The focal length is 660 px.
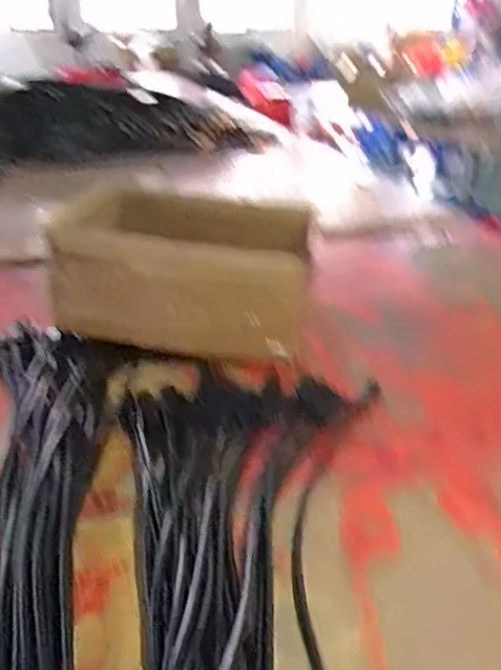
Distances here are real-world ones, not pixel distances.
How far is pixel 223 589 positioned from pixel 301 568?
0.089m

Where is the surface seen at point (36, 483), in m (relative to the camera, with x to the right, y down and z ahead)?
(-0.257, 0.179, 0.795)

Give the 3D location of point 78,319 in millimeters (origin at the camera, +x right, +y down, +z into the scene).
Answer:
(-267, -22, 1056)

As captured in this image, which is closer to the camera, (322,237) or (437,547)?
(437,547)

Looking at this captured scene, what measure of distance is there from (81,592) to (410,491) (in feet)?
1.225

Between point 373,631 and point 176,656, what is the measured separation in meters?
0.174

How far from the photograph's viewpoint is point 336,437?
84.7 centimetres

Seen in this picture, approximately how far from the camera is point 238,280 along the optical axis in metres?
0.994

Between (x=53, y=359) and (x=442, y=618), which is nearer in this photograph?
(x=442, y=618)

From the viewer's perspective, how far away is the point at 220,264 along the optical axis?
0.982 meters

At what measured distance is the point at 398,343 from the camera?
3.542ft

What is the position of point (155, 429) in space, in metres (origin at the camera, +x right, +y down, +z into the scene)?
(-0.129, 0.130, 0.906)

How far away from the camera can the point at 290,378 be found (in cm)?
105.8

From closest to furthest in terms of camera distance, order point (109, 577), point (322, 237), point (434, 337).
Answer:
point (109, 577)
point (434, 337)
point (322, 237)

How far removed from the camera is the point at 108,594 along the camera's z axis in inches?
24.58

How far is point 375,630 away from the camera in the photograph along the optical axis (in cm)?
55.6

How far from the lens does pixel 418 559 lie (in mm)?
635

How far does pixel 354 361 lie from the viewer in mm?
1034

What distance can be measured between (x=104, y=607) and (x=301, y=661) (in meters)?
0.196

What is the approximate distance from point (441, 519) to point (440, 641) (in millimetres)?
168

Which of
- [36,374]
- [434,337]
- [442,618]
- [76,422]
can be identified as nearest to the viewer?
[442,618]

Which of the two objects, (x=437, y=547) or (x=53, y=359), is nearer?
(x=437, y=547)

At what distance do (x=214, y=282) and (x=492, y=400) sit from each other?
0.454 m
